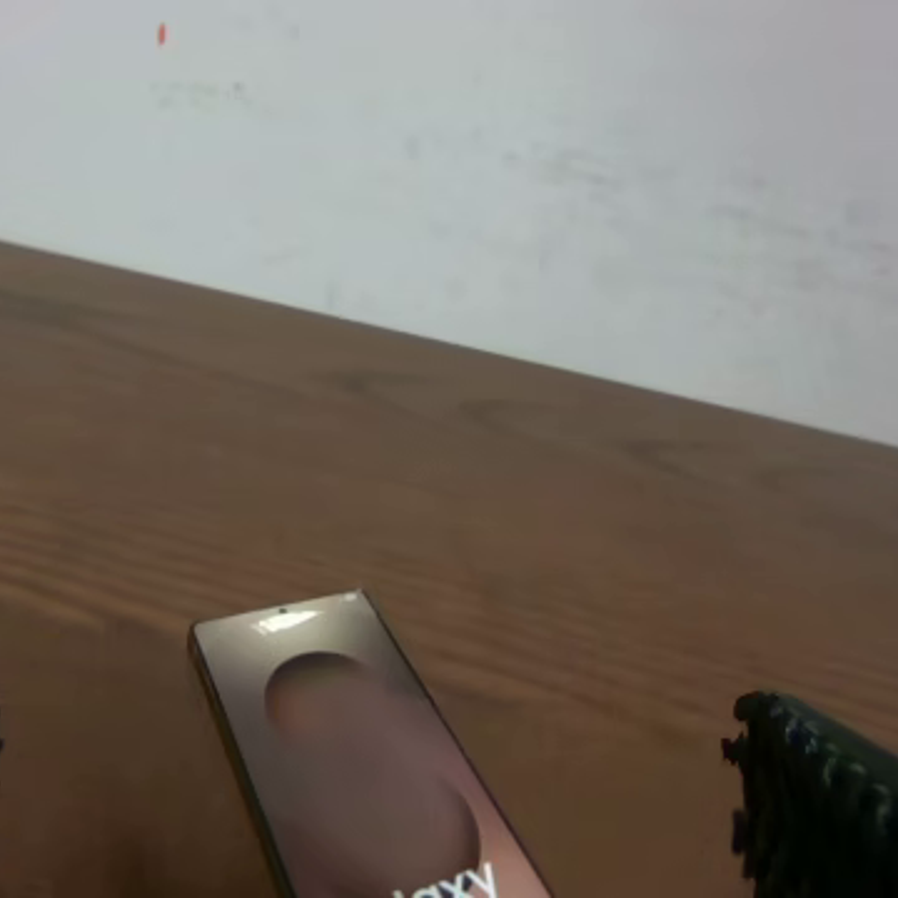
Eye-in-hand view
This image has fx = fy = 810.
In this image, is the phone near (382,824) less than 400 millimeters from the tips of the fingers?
yes
